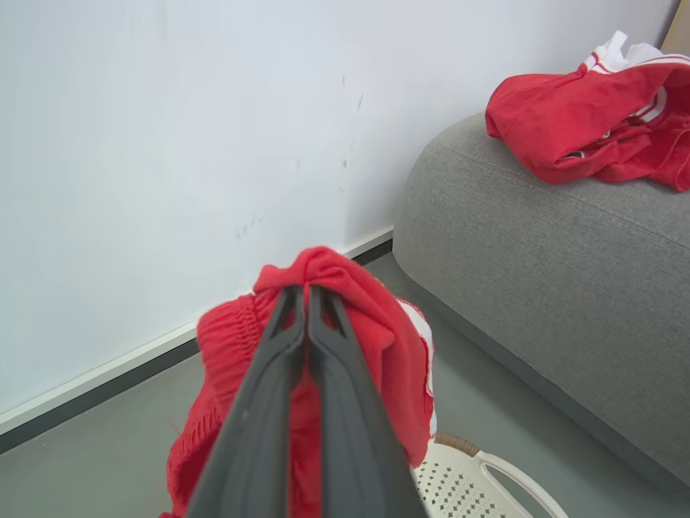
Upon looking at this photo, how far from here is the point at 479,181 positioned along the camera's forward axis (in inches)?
17.47

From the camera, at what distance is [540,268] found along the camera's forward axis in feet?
1.329

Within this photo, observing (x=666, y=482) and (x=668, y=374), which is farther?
(x=666, y=482)

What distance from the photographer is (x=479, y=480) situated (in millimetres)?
339

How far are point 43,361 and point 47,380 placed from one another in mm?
37

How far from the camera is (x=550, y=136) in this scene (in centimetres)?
35.1

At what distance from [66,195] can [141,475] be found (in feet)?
1.191

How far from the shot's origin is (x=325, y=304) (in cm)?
10.4

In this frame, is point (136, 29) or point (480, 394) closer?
point (136, 29)

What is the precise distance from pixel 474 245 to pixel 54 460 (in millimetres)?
632

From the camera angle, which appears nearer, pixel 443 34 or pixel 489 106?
pixel 489 106

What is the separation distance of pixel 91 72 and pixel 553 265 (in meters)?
0.511

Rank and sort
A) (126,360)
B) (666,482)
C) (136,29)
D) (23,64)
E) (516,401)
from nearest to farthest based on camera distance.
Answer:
(23,64), (136,29), (666,482), (126,360), (516,401)

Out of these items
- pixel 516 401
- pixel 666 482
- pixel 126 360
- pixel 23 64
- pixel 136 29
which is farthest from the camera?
pixel 516 401

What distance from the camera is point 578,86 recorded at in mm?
368

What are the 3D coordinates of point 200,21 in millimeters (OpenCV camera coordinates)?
(-150, -249, 349)

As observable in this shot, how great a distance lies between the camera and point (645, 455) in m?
0.389

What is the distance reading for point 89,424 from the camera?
445 millimetres

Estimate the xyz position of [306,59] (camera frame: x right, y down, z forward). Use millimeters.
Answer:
(-49, -256, 446)

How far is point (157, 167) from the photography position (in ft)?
1.270

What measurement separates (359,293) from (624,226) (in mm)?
361

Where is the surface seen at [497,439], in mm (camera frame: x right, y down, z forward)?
(213, 251, 489)

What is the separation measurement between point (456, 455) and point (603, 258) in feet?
0.796
